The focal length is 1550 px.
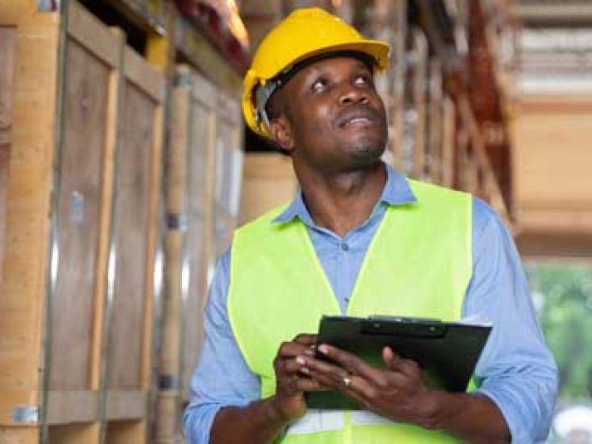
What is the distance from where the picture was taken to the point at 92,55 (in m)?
6.58

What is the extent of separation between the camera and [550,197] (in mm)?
28037

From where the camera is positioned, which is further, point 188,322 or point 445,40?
point 445,40

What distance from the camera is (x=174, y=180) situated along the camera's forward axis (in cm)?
829

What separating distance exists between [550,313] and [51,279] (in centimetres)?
5534

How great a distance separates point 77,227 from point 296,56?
2658 millimetres

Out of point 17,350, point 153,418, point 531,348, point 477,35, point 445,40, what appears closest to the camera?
point 531,348

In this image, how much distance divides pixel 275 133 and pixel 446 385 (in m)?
0.95

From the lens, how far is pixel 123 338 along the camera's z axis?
7.34 meters

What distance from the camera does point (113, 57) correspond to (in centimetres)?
691

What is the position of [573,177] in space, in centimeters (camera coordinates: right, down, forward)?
(498, -81, 2789)

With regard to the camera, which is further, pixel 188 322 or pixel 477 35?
pixel 477 35

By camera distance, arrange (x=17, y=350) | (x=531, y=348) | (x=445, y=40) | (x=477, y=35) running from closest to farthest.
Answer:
(x=531, y=348) < (x=17, y=350) < (x=445, y=40) < (x=477, y=35)

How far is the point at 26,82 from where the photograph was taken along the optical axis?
19.7 feet

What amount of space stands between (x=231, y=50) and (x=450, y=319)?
5.97 m

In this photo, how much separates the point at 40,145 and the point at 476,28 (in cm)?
1483

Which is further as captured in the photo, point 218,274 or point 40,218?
point 40,218

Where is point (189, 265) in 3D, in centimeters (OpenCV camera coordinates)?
(-58, 24, 849)

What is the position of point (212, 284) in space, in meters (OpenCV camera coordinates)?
(-0.22, 0.16, 4.07)

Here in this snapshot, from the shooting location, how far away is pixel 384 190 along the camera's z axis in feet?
12.9

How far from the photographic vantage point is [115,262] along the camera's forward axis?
708 cm

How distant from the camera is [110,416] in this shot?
7.01 meters

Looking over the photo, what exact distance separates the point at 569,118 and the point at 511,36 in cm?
236
